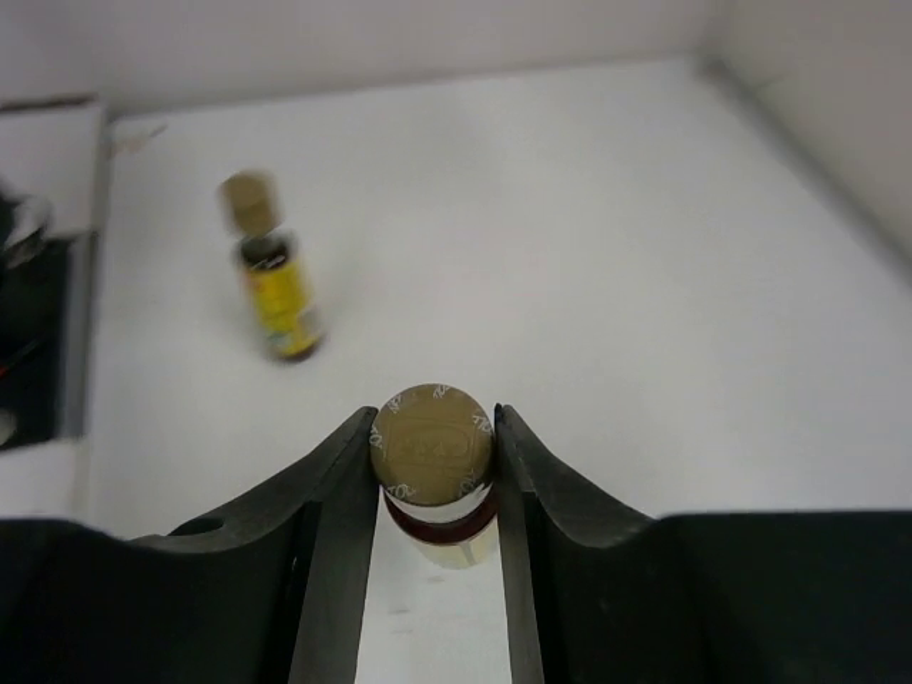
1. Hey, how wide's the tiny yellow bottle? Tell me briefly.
My estimate is 34mm.
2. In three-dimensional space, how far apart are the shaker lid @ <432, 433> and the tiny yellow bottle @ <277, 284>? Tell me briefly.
They're about 258mm apart.
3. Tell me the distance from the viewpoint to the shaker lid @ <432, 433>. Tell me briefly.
Its depth is about 125mm.
